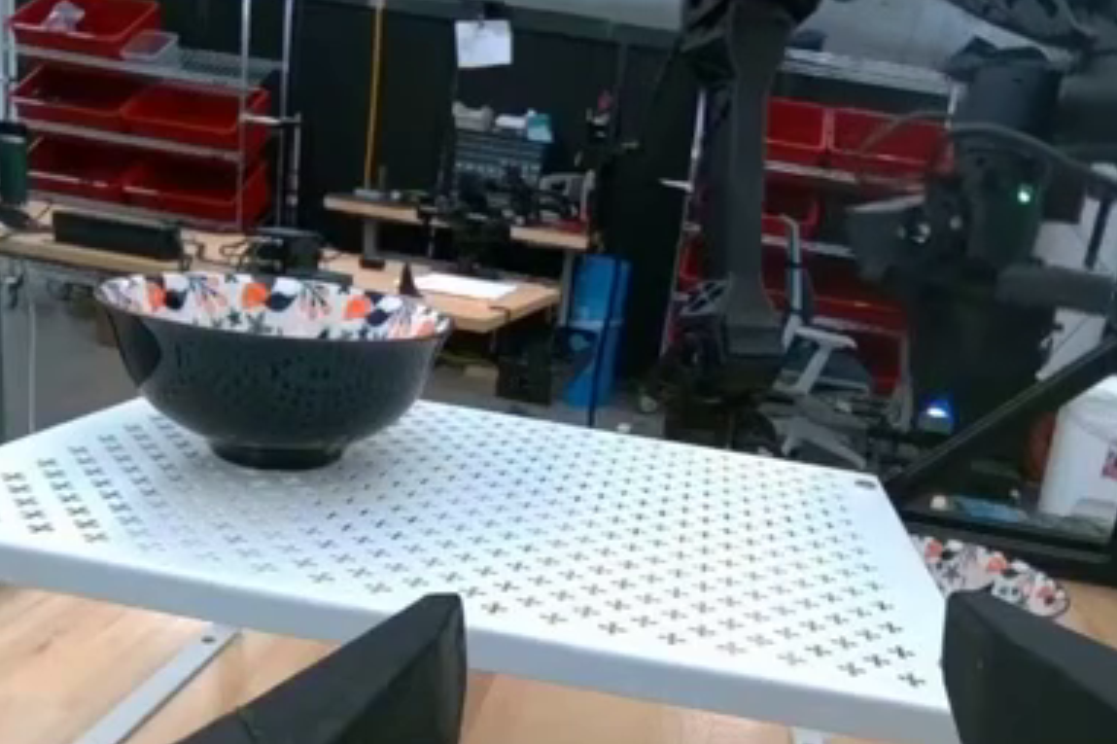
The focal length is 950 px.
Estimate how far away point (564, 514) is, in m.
0.325
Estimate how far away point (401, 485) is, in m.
0.330
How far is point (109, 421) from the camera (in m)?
0.345
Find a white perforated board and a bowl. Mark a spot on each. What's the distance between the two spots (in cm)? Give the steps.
White perforated board: pixel (675, 573), depth ≈ 29.1 cm
Bowl: pixel (281, 363), depth ≈ 29.1 cm
Offset across the image ≈ 13.7 cm
Depth offset = 29.1 − 29.1 = 0.0 cm
Straight-line distance = √(offset across the image² + depth offset²) = √(13.7² + 0.0²) = 13.7 cm
